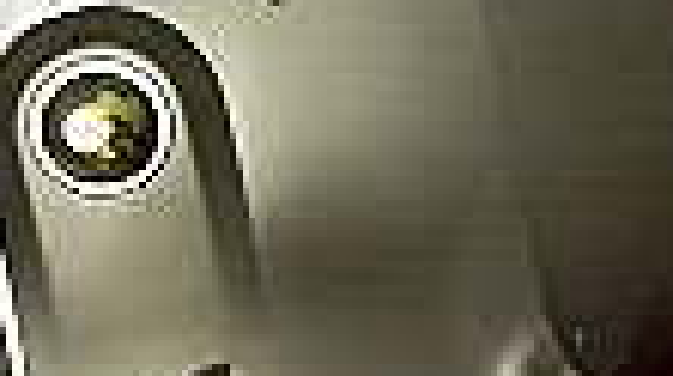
[request] The spot at (403, 166) — depth (centimetres)? Answer in JSON.
[reply] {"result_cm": 25.7}
[request] how far away is the spot at (403, 166) from the spot at (663, 245)
Report lengths in centimetres. Answer in JSON.
[reply] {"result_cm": 15.7}
[request] camera to the spot at (579, 245) distance pls
Report lengths in centimetres. Answer in JSON.
[reply] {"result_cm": 29.5}
